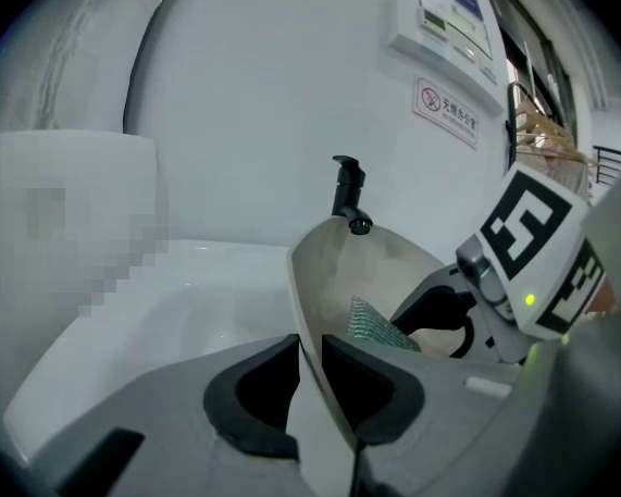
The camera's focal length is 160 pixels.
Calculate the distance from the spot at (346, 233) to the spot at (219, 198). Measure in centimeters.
28.1
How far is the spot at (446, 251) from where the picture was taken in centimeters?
43.1
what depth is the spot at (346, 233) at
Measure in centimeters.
21.5
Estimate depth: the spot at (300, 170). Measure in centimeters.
32.2
